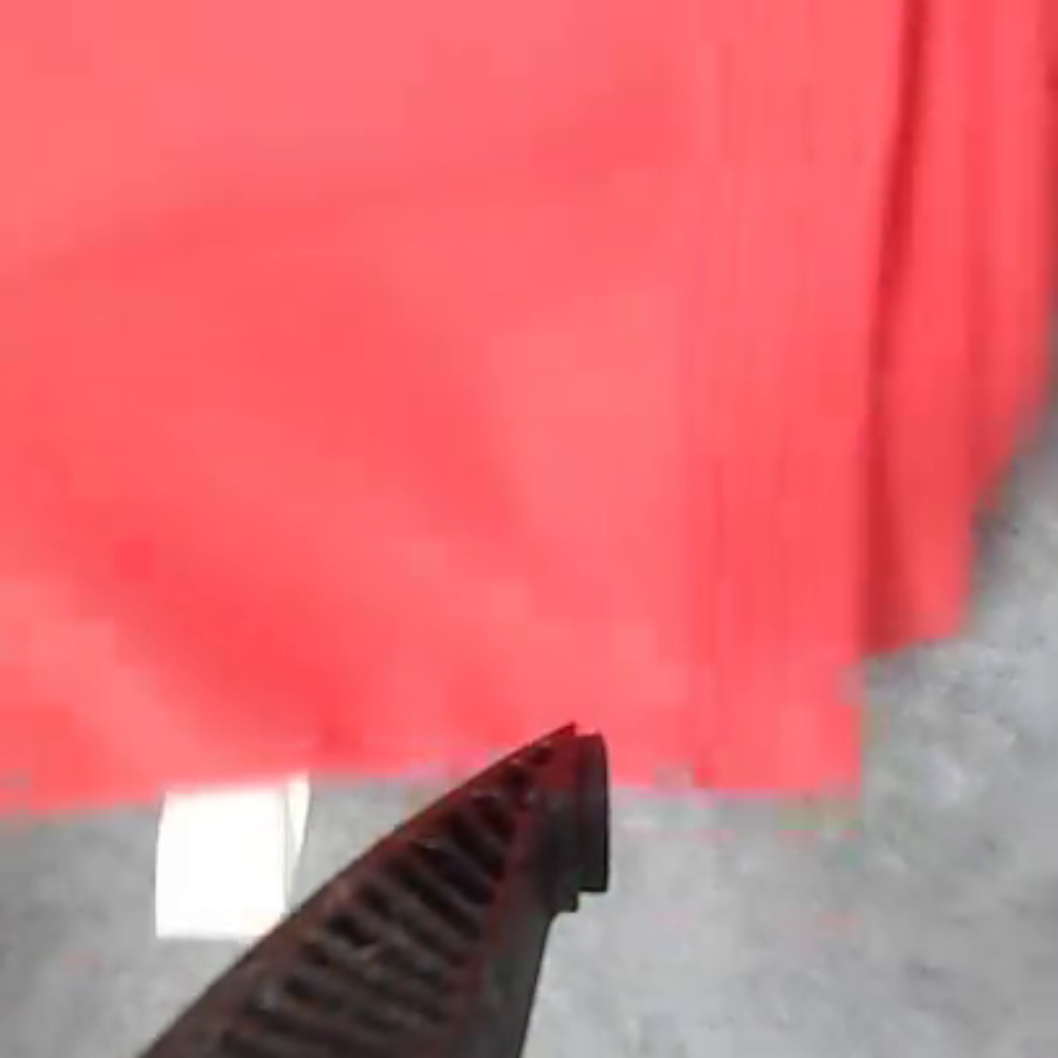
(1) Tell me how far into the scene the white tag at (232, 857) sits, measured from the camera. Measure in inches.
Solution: 7.2
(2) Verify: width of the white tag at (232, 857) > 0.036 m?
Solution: No
